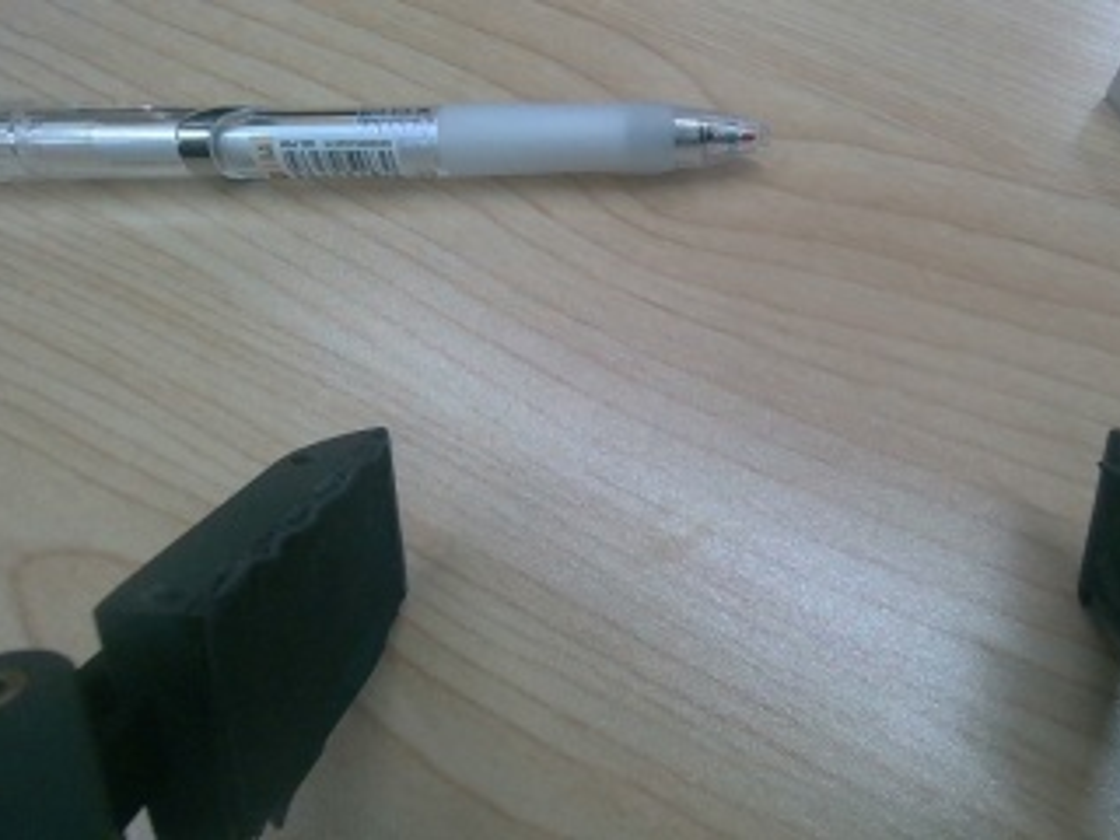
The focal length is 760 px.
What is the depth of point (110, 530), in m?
0.10
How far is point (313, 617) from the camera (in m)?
0.07
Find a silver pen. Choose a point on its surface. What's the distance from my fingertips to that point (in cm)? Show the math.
Where the fingertips would meet: pixel (734, 463), depth ≈ 11.2 cm
Silver pen: pixel (519, 138), depth ≈ 12.4 cm
Forward = object depth − fingertip depth = 12.4 − 11.2 = 1.2 cm
Right of the fingertips ≈ -3.4 cm
Down from the fingertips ≈ -5.2 cm
Distance = √(forward² + right² + down²) = √(1.2² + (-3.4)² + (-5.2)²) = 6.3 cm
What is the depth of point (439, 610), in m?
0.10
